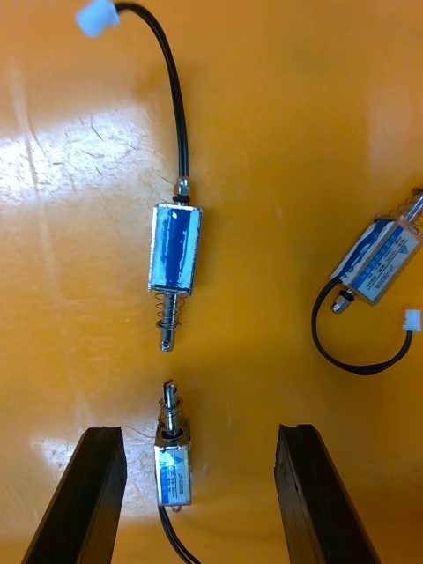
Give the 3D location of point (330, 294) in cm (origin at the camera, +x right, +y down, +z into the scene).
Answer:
(5.0, 0.8, 13.5)

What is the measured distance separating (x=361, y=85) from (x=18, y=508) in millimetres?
220

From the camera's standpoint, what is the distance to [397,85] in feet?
0.40

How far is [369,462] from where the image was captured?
0.15 meters

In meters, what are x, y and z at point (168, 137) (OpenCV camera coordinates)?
(-0.012, -0.048, 0.121)

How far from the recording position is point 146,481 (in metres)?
0.15

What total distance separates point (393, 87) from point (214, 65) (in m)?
0.06

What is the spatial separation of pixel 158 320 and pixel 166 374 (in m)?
0.02

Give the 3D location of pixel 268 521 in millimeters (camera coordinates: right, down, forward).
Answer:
(30, 115, 159)

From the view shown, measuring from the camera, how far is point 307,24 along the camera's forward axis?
0.12 meters

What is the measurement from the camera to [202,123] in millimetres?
120

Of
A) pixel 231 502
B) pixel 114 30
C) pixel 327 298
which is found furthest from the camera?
pixel 231 502

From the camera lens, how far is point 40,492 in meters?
0.15

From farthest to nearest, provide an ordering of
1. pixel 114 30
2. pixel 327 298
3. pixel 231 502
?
1. pixel 231 502
2. pixel 327 298
3. pixel 114 30

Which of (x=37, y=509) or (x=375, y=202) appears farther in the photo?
(x=37, y=509)

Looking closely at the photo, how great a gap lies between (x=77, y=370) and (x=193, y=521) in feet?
0.29

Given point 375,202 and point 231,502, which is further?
point 231,502

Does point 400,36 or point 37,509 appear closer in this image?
point 400,36

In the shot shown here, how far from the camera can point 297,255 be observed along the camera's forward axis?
0.13 m

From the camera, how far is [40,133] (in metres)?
0.12

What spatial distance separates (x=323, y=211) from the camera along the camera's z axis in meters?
0.13

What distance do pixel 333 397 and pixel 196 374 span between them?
2.32 inches

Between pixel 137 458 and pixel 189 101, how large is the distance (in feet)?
0.47
